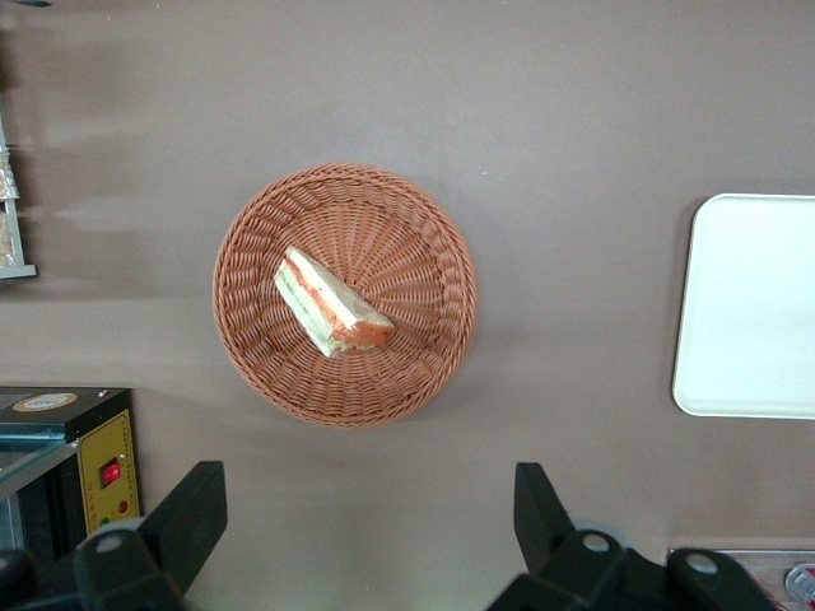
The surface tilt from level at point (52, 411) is 88°.
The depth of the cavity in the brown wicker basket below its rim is 4.1 cm.
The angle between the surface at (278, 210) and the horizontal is 60°.
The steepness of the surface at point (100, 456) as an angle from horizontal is 90°.
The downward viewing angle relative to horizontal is 81°.
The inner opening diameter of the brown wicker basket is 27.3 cm.
